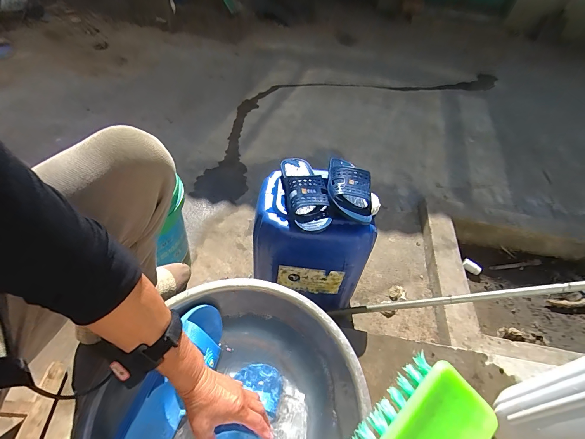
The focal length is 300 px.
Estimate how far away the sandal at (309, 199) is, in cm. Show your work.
Edges: (300, 158), (312, 232)
True size ~ 17.9 cm
Size in the image = sqrt((312 - 300)**2 + (232 - 158)**2) = 75 px
Distance = focal length * true size / size in the image = 300 * 17.9 / 75 = 71.6 cm
